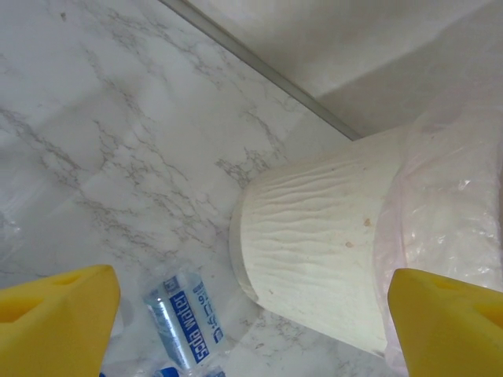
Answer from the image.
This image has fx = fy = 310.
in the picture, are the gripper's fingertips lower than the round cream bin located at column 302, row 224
Yes.

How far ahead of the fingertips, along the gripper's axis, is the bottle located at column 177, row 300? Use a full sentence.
Measured along the approach axis, the fingertips are short of the bottle located at column 177, row 300 by 13.8cm.

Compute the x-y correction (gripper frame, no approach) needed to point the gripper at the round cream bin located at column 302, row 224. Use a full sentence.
It's 4.7cm to the right and 10.7cm down in the gripper's frame.

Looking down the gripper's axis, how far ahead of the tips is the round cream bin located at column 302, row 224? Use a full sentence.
The approach depth from the fingertips to the round cream bin located at column 302, row 224 is about 17.6cm.

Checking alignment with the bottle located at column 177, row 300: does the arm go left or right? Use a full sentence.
Relative to my fingers, the bottle located at column 177, row 300 is on my left.

